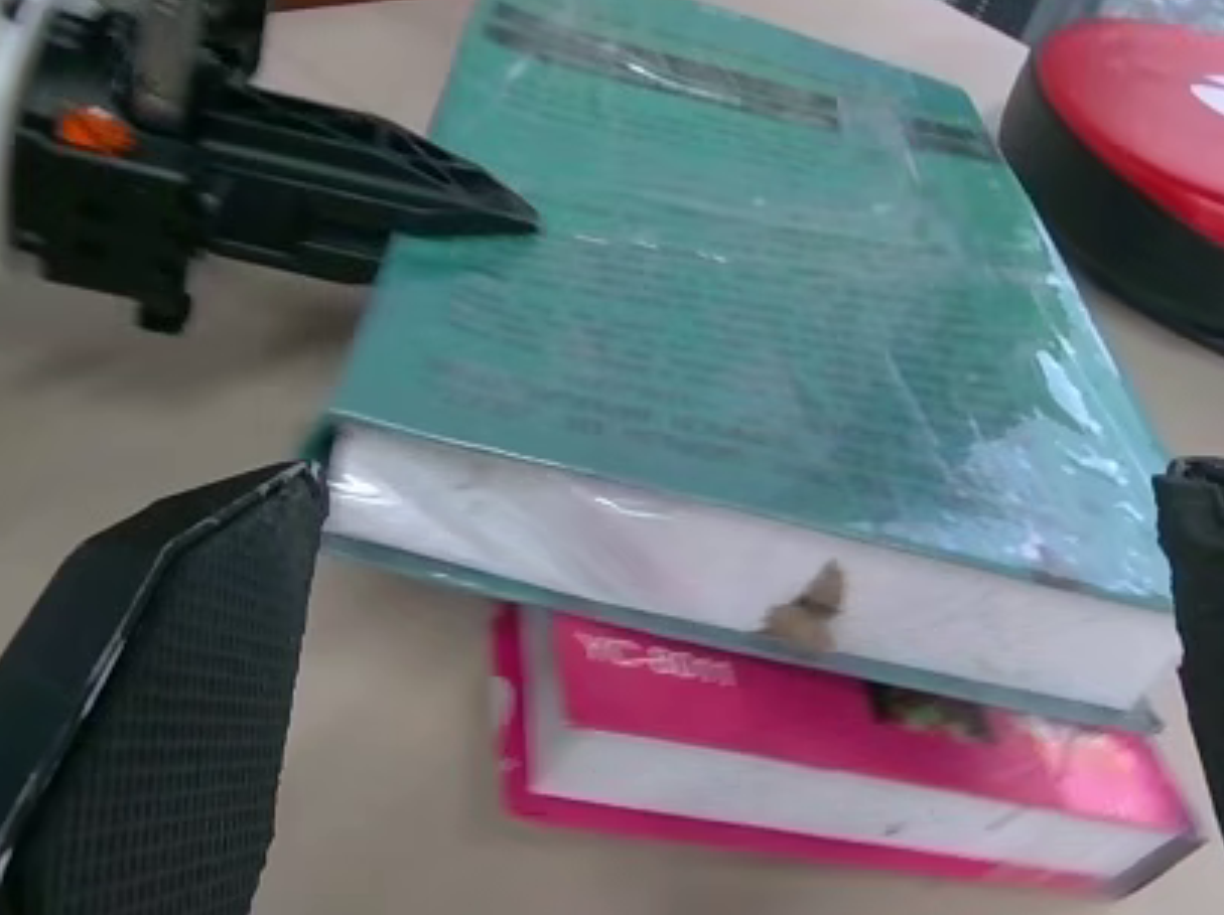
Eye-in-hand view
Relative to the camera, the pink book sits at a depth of 22 centimetres.
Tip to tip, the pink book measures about 14 centimetres.
